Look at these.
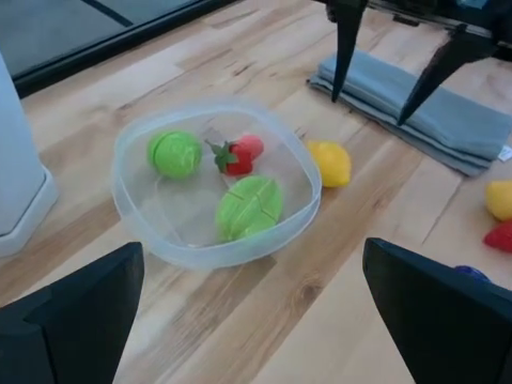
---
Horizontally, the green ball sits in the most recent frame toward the left.
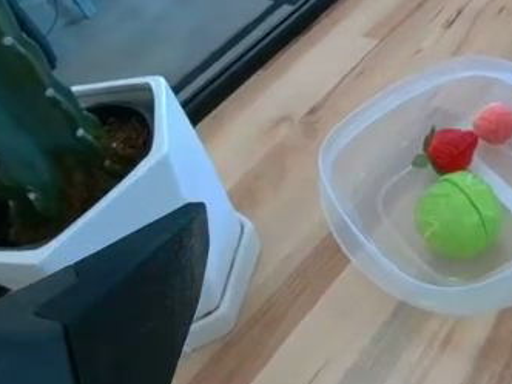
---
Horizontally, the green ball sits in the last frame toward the right.
